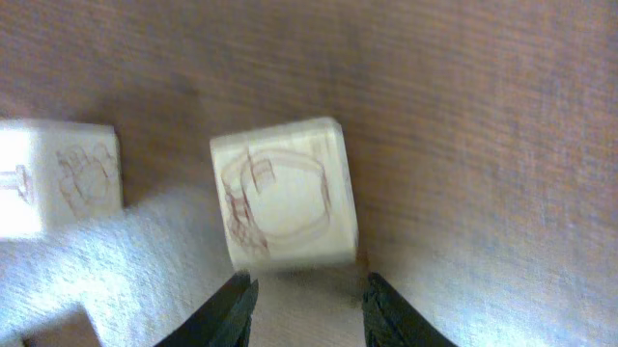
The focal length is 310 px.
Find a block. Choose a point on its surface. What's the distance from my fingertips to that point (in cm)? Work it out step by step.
Where the fingertips would meet: pixel (305, 287), depth ~ 9.5 cm
Block: pixel (282, 173), depth ~ 7.0 cm
Ahead = object depth - fingertip depth = 7.0 - 9.5 = -2.5 cm
Right of the fingertips ~ -0.5 cm
Down from the fingertips ~ -3.5 cm
Total distance = sqrt(ahead**2 + right**2 + down**2) = sqrt((-2.5)**2 + (-0.5)**2 + (-3.5)**2) = 4.3 cm
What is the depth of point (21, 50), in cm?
11.6
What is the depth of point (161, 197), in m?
0.110
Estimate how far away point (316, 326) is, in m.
0.103
